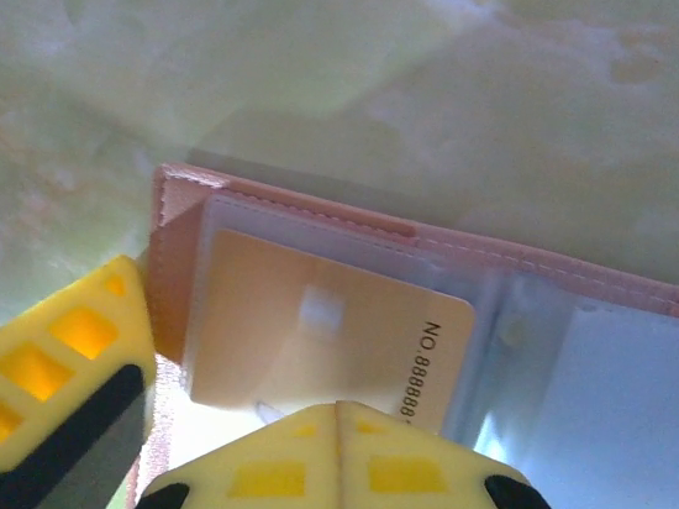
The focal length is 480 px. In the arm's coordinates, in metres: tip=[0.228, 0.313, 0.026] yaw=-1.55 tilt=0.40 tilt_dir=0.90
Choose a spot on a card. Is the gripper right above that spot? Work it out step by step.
Card: pixel (296, 329)
Going straight down, the gripper lands at: (354, 394)
Error right in the image ~ -0.013 m
Error up in the image ~ 0.014 m
Image right, in the arm's axes = (cos(yaw), sin(yaw)) = (cos(-1.55), sin(-1.55)) = (0.021, -1.000)
Image up, in the arm's axes = (-sin(yaw), cos(yaw)) = (1.000, 0.021)
Move = error right * image right + error up * image up = -0.013 * (0.021, -1.000) + 0.014 * (1.000, 0.021) = (0.014, 0.013) m
New position = tip + move = (0.228, 0.313) + (0.014, 0.013) = (0.242, 0.326) m
Length of the move = sqrt(0.014**2 + 0.013**2) = 0.019 m
Lined up (within 0.02 m)? 0.019 < 0.02, so yes
